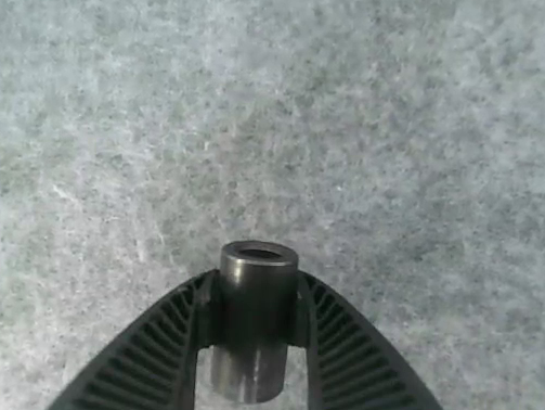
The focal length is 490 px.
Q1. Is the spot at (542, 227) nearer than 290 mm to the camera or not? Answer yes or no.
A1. yes

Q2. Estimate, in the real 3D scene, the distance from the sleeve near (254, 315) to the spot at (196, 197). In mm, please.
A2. Somewhere around 46 mm.

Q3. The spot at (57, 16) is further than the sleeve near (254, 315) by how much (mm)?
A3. Something like 41 mm.

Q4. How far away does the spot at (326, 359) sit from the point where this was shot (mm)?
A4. Depth: 94 mm.

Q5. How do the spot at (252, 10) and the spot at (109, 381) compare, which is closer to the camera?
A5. That would be the spot at (109, 381).

